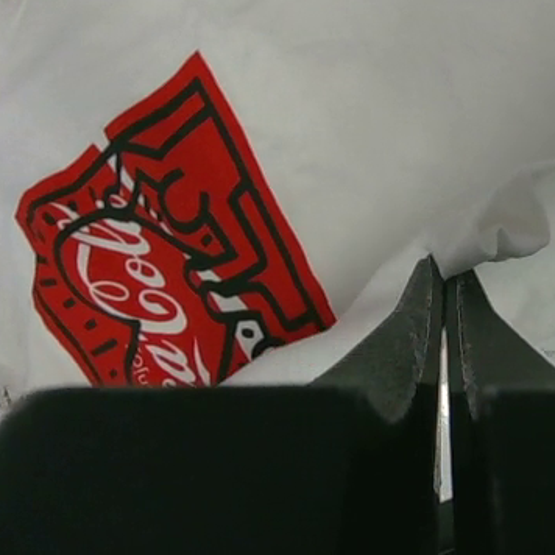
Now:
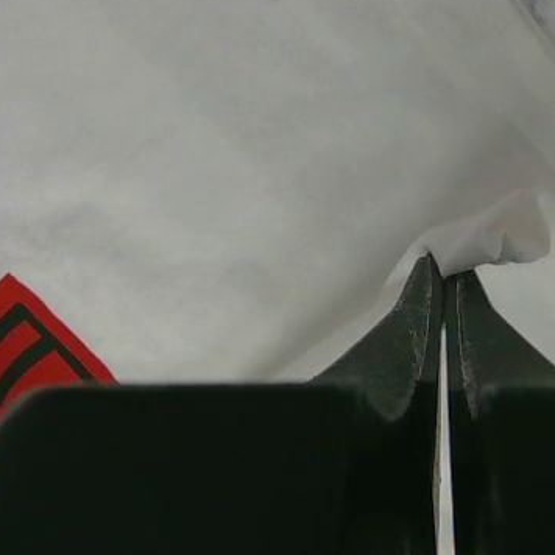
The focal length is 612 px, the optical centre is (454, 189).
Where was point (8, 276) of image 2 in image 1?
[196, 53]
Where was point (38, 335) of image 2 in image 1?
[203, 103]
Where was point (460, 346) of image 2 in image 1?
on the gripper
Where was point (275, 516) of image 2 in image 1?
on the gripper
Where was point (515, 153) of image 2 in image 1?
out of view
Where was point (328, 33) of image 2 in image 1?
out of view
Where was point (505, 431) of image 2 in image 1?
on the gripper
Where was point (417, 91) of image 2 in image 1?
out of view
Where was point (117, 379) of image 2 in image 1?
[249, 139]
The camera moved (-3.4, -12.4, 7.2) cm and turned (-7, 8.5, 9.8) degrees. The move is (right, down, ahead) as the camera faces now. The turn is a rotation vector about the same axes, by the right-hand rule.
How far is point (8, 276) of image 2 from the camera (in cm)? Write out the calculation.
Match in image 1: (196, 53)
Lens distortion: too large to triangulate
Estimated depth: about 24.3 cm
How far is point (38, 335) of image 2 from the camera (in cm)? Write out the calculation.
Match in image 1: (203, 103)
Lens distortion: too large to triangulate
Estimated depth: about 25.2 cm
